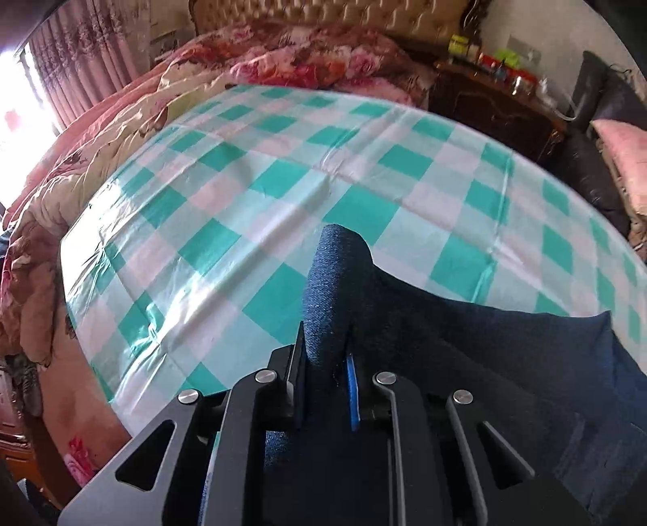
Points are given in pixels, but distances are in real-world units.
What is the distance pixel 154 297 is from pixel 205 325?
0.078m

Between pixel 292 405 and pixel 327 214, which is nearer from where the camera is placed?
pixel 292 405

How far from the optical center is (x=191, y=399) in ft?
0.212

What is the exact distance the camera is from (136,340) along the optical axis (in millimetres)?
193

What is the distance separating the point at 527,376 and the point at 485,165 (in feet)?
0.900

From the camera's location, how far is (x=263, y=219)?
24.9 centimetres

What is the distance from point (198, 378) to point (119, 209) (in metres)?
0.300

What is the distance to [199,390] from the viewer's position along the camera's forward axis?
16.9 cm

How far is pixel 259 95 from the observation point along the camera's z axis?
1.428 feet

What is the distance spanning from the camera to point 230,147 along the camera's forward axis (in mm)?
328

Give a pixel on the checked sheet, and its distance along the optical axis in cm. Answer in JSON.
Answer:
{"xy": [250, 211], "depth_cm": 25.9}

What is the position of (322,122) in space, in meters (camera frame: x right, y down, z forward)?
(-0.005, -0.235, 0.353)

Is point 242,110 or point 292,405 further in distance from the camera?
point 242,110

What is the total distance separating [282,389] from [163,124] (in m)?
0.649

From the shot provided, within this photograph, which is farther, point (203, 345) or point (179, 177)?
point (179, 177)

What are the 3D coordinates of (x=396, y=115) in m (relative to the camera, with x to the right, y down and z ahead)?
(0.116, -0.252, 0.345)

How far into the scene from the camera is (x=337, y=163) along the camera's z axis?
0.285 m

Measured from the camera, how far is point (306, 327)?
4.37 inches
